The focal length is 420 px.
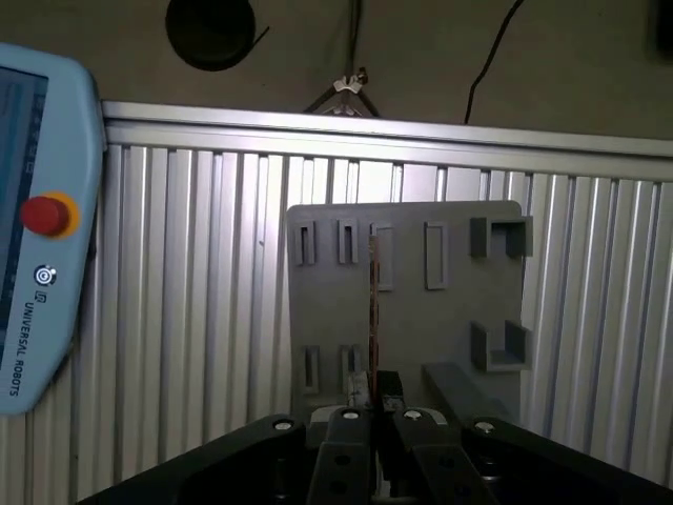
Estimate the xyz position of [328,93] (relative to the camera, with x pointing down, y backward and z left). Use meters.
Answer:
(-0.337, -0.853, 0.018)

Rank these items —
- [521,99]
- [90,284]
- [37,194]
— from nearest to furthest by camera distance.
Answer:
[37,194] < [90,284] < [521,99]

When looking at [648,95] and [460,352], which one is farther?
[648,95]

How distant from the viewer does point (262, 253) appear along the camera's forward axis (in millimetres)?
368

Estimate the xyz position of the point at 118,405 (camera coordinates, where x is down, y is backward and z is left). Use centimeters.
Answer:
(13.5, -37.4, 19.9)

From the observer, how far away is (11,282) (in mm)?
330

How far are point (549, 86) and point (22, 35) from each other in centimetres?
147.6

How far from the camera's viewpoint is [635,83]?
118.2 cm

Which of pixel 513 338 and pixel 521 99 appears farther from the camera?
pixel 521 99

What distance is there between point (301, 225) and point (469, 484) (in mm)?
270

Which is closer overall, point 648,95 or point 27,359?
point 27,359

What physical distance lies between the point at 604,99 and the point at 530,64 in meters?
0.240

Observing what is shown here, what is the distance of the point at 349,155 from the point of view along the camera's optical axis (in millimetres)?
363

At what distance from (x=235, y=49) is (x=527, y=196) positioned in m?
1.002

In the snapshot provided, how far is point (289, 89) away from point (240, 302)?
925 millimetres

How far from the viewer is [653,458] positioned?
1.276 ft

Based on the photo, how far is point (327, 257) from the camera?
35.8 centimetres

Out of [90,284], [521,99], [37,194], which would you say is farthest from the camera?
[521,99]

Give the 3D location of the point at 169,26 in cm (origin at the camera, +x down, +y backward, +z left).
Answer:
(-61.8, -110.6, 45.0)

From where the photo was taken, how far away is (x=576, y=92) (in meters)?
1.175

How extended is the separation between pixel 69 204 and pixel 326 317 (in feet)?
0.741

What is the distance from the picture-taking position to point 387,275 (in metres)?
0.357

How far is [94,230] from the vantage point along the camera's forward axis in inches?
14.13
